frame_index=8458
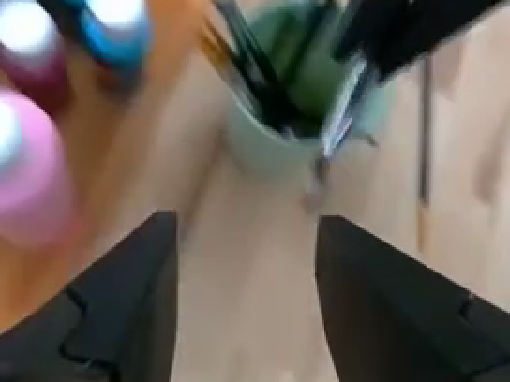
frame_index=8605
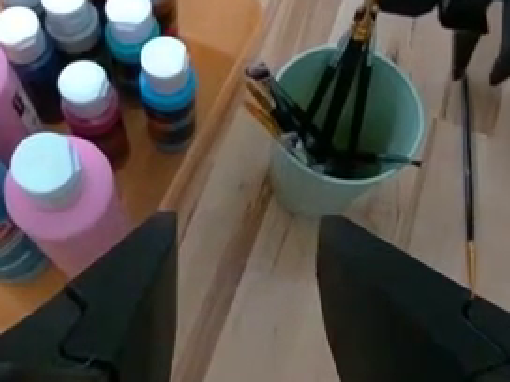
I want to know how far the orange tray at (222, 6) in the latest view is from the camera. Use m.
About 0.422 meters
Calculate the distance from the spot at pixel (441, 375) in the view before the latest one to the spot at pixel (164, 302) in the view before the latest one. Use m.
About 0.039 meters
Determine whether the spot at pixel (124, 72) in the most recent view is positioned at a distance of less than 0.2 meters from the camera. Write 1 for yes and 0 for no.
0
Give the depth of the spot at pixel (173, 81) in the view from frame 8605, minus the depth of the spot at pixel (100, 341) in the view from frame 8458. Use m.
0.283 meters
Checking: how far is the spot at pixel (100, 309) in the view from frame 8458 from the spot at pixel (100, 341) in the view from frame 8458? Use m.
About 0.007 meters
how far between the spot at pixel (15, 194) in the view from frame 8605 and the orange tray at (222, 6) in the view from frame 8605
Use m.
About 0.227 meters
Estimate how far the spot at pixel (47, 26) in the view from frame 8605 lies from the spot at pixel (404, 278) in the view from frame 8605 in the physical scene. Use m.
About 0.332 meters
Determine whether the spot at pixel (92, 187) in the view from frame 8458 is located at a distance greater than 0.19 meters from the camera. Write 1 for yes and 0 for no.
1
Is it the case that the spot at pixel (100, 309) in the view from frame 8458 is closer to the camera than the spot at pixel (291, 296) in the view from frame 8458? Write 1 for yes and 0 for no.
1
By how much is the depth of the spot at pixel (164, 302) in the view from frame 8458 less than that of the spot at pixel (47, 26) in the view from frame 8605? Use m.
0.271 meters
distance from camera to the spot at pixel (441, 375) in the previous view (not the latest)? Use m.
About 0.066 meters
